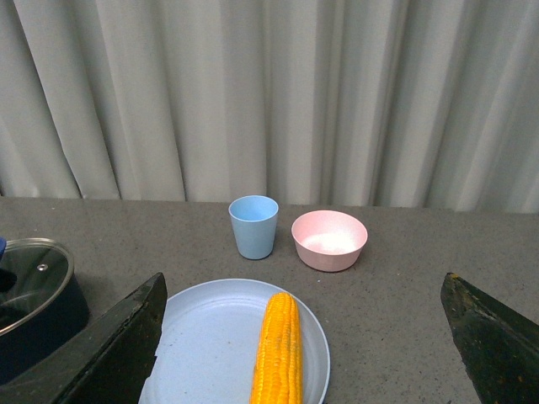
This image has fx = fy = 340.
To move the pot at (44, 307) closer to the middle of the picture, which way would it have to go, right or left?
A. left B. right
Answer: B
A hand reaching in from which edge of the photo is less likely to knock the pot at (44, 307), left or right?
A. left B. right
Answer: B
